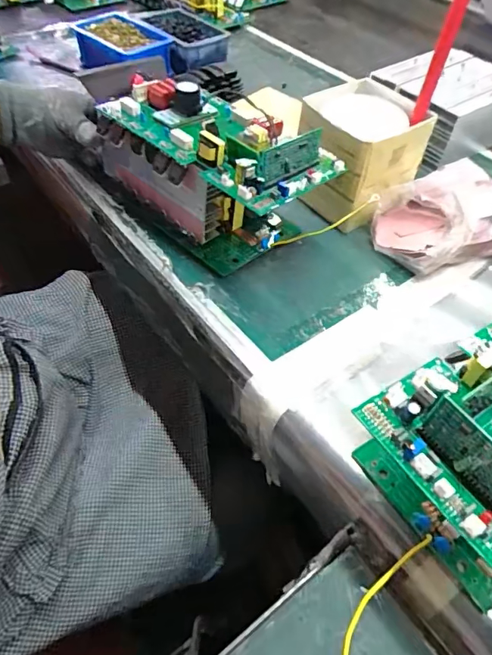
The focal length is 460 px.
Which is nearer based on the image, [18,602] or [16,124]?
[18,602]

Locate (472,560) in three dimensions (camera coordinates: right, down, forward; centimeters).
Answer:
(14.8, 15.2, 29.8)

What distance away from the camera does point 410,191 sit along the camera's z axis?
508 millimetres

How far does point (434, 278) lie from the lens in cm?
48.2

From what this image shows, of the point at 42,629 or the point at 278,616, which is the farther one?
the point at 42,629

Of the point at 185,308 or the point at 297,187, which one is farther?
the point at 185,308

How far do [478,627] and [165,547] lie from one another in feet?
1.070

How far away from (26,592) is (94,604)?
0.070 metres

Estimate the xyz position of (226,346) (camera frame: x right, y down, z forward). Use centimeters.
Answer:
(-1.7, 1.7, 41.0)

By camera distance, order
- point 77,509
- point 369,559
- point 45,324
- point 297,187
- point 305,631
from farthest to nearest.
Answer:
point 45,324 > point 77,509 > point 297,187 > point 369,559 > point 305,631

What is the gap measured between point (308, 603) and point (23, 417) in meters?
0.312

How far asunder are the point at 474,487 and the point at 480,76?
0.623 metres

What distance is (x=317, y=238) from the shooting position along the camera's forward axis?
509 mm

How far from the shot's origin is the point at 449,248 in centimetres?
45.7

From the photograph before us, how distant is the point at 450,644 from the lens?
285 millimetres

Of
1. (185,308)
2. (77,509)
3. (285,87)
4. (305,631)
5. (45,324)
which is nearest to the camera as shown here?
(305,631)

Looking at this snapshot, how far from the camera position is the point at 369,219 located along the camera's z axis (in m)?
0.529

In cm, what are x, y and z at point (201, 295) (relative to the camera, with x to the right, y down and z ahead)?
(-4.3, -3.1, 44.0)

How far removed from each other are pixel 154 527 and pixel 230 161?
397 mm

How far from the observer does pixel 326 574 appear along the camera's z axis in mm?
297

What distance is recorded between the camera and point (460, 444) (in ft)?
0.757

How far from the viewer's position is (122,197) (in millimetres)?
515

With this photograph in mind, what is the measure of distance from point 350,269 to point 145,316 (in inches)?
11.23
